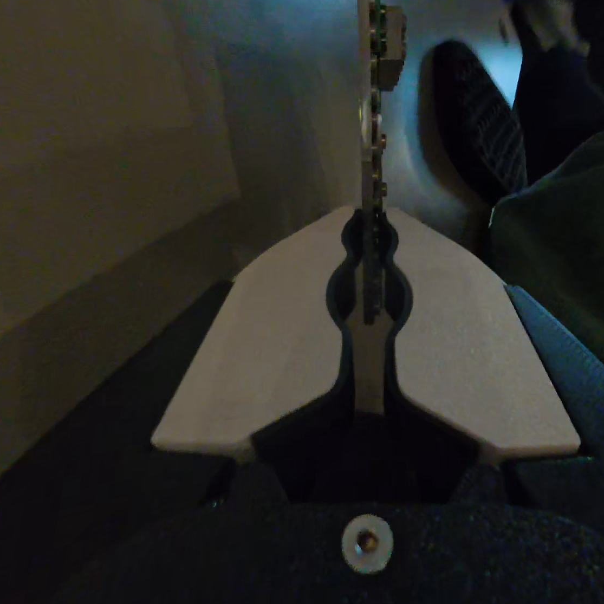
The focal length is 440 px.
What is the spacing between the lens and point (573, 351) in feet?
0.243

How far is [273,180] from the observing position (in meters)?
0.180

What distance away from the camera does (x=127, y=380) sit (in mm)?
81

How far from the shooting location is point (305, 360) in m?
0.079

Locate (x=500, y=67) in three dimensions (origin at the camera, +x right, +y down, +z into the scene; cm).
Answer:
(23.8, -28.3, 45.9)

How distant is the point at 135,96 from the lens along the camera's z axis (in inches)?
5.55

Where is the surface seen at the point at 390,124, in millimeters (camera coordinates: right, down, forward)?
(56, -113, 255)

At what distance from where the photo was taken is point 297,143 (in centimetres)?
19.3

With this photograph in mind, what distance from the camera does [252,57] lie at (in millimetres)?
177

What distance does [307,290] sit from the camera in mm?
94

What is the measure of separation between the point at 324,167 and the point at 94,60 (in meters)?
0.103

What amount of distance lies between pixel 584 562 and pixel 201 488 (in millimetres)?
47

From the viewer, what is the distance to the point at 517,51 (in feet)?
1.756

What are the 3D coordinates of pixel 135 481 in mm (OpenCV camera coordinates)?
(-21, 23, 67)
